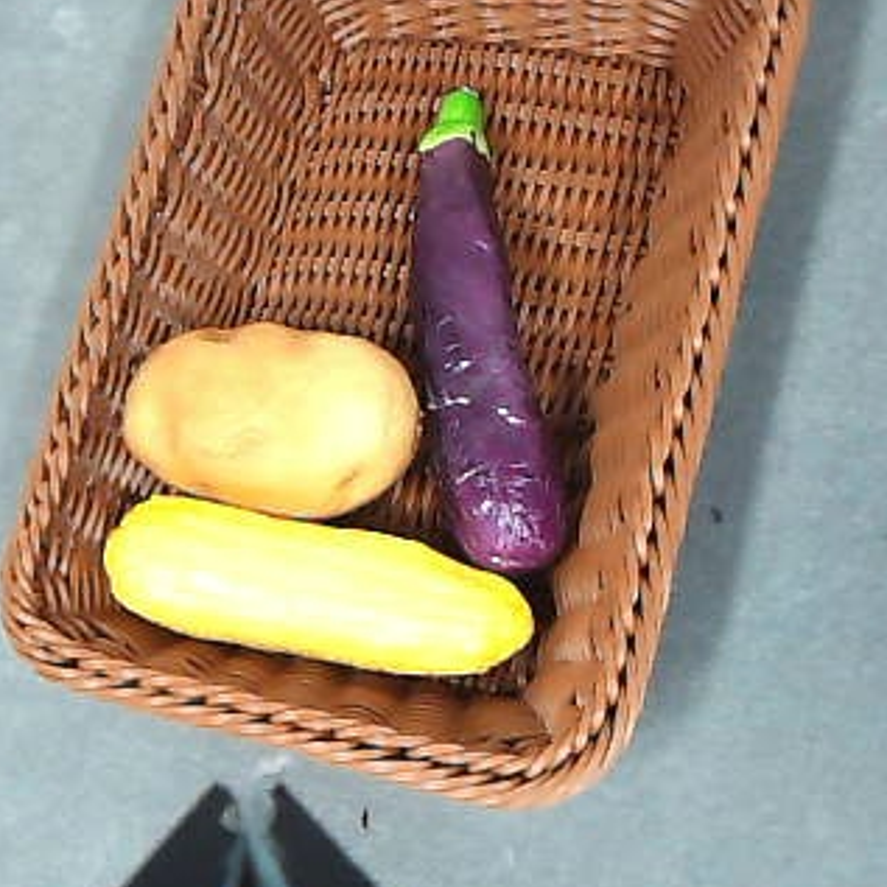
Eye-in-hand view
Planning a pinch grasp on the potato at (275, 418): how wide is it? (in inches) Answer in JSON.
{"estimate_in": 2.2}
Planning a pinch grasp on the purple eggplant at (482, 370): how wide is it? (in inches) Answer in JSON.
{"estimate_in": 1.1}
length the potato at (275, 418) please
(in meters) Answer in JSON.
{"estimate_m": 0.090}
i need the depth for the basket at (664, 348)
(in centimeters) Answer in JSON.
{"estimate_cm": 36.6}
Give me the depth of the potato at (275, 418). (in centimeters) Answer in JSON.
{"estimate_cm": 36.7}
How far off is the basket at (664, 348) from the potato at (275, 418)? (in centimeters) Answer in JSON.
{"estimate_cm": 11.4}
